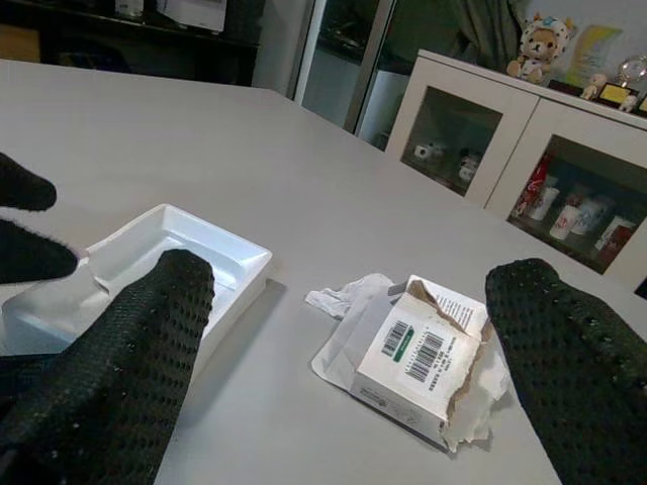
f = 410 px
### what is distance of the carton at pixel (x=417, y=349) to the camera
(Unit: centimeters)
24.8 centimeters

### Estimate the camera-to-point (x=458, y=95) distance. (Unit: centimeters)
103.7 centimeters

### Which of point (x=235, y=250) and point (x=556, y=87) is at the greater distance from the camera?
Point (x=556, y=87)

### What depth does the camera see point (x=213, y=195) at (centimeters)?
45.2 centimeters

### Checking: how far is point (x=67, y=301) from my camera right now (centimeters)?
25.6 centimeters

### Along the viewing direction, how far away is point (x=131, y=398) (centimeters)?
6.1 centimeters

